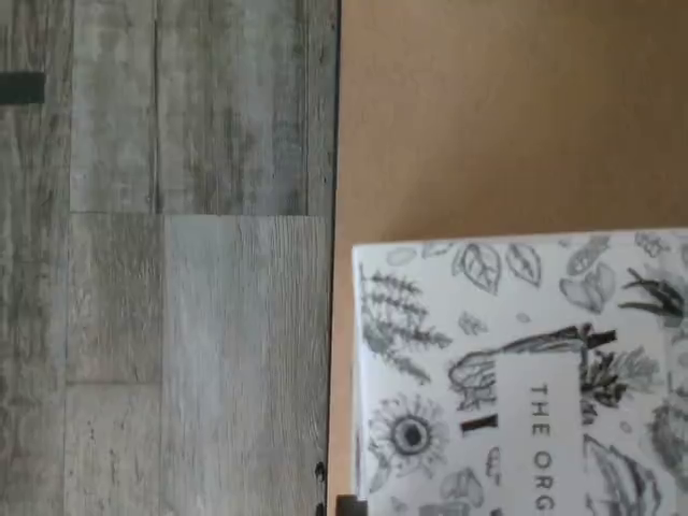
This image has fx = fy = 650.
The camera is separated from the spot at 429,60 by 0.304 meters.
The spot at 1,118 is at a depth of 0.372 meters.
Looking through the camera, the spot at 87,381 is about 0.368 meters away.
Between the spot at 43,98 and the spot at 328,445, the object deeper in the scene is the spot at 43,98.
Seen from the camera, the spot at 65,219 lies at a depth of 0.370 meters.
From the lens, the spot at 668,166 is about 0.304 meters away.
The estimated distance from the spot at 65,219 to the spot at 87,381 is 0.092 meters.
